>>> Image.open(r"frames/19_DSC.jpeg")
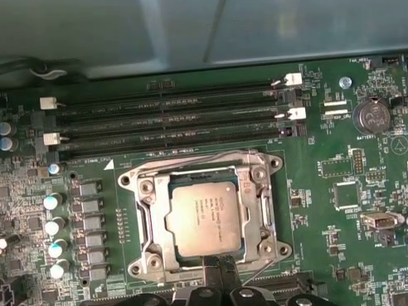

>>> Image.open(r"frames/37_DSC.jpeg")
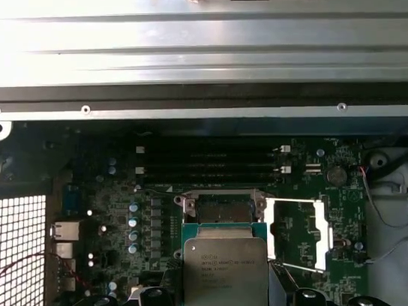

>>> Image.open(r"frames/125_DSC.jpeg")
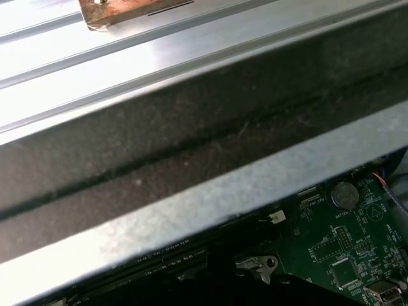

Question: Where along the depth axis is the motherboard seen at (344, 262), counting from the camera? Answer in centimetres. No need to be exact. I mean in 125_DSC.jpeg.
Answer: Approximately 18 cm.

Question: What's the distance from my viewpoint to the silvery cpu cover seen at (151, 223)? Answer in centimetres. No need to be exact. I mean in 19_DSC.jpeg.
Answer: Close to 20 cm.

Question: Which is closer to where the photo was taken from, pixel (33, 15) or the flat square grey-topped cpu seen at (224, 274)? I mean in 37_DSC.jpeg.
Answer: I'd say the flat square grey-topped cpu seen at (224, 274).

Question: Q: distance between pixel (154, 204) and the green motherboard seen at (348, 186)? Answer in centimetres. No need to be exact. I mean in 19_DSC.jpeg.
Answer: 13 cm

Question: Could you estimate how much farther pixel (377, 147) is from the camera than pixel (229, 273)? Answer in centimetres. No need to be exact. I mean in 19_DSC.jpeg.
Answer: 8 cm farther.

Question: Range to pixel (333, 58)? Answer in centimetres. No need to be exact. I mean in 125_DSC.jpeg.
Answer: 3 cm from the camera.

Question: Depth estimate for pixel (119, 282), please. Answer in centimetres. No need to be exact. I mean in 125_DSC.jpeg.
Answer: Pixel (119, 282) sits about 17 cm away.

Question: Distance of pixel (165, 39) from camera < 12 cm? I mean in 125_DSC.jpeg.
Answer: nope

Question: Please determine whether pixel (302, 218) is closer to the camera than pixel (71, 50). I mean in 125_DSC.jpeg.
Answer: yep

